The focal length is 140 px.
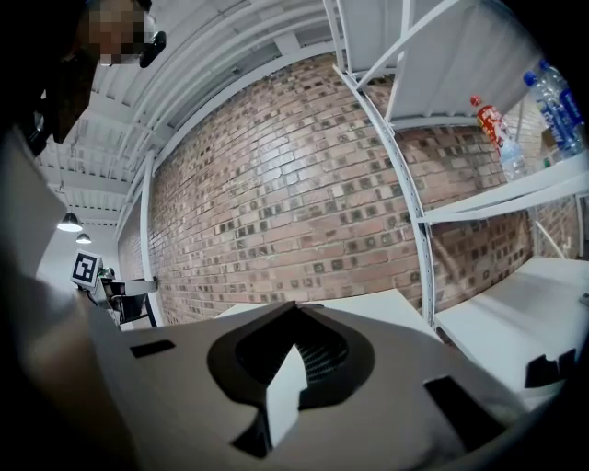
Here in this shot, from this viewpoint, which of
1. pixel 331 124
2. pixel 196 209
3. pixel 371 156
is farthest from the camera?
pixel 196 209

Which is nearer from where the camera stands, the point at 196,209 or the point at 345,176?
the point at 345,176

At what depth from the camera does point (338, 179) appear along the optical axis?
567 millimetres

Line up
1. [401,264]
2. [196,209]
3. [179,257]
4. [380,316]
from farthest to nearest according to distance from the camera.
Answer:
[179,257], [196,209], [401,264], [380,316]

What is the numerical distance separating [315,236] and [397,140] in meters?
0.592

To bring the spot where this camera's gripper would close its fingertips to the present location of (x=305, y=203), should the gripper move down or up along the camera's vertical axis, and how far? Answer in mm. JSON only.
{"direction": "up", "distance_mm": 184}

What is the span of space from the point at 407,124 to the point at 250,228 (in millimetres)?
907

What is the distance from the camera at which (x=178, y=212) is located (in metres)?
1.007

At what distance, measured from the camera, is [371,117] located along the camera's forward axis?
0.465 m

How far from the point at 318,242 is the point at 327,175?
0.984 ft

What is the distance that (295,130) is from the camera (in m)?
0.641

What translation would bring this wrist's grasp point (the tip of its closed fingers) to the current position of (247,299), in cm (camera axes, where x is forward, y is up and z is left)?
(60.6, -32.1, 26.3)

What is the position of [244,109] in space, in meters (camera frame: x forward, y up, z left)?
(0.783, 0.908, 0.373)

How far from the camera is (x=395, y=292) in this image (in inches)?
17.49

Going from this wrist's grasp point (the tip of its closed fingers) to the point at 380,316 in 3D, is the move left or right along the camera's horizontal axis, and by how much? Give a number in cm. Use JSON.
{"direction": "right", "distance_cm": 26.4}

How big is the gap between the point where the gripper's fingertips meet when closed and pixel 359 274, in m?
0.515

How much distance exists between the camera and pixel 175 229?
3.335 ft

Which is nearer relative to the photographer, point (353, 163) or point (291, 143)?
point (353, 163)

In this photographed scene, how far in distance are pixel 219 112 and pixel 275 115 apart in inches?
25.95

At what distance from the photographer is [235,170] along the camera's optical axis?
0.770 m

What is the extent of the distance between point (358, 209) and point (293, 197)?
0.965 feet

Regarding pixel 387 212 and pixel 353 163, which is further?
pixel 353 163

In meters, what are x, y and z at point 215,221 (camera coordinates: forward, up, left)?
(0.810, 0.074, 0.504)

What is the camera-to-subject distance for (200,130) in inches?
38.16

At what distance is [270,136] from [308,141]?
0.796 feet

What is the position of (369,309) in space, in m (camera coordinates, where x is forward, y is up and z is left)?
(0.402, -0.260, -0.250)

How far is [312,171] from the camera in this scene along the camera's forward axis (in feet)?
1.988
